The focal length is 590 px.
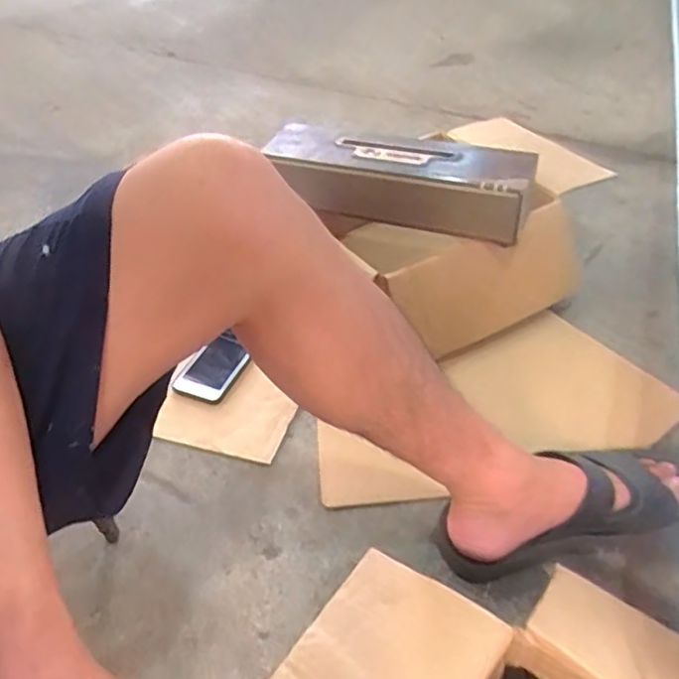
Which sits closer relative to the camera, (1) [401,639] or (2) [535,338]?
(1) [401,639]

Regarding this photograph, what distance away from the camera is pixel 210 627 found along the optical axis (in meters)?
0.600

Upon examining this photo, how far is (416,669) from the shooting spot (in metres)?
0.432

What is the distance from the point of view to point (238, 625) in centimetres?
59.9

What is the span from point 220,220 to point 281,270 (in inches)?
2.05

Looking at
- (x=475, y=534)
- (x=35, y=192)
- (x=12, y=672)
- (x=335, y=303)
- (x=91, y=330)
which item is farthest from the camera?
(x=35, y=192)

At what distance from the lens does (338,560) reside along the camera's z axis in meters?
0.639

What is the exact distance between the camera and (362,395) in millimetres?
473

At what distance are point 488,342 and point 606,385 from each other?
16.1cm

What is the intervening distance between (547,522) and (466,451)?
0.131 m

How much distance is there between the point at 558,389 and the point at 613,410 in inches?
2.79

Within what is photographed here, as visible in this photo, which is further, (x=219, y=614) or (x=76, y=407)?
(x=219, y=614)

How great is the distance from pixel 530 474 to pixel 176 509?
40.9 cm

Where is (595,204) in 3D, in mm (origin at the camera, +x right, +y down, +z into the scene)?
(467, -246, 1080)

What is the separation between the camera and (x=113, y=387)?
39.8cm

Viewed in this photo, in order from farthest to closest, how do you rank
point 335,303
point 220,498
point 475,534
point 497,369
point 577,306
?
point 577,306 → point 497,369 → point 220,498 → point 475,534 → point 335,303

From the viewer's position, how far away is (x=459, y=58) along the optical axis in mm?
1901

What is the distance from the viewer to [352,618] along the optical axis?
0.476m

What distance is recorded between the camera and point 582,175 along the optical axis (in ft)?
3.245

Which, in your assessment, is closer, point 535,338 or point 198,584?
point 198,584

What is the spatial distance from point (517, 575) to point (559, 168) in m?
0.697

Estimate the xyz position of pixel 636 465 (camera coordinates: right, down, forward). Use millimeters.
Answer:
(323, 136, 642)

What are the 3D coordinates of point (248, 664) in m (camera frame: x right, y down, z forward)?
(-0.088, 0.314, 0.571)
